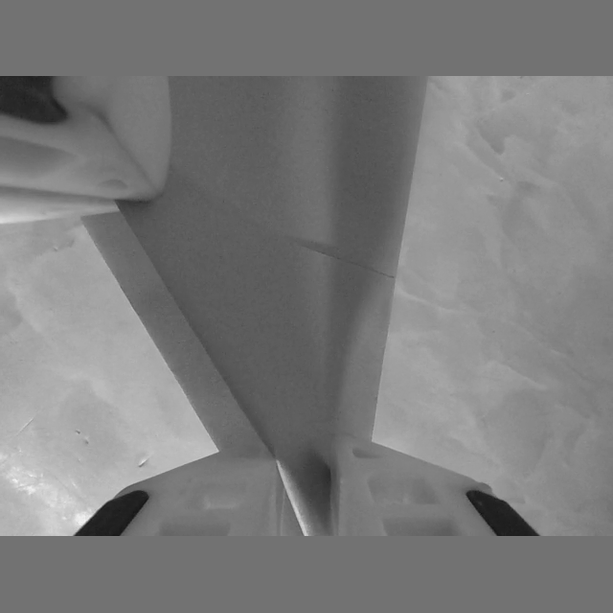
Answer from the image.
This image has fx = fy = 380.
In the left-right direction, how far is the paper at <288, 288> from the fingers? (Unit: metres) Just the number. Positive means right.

-0.006

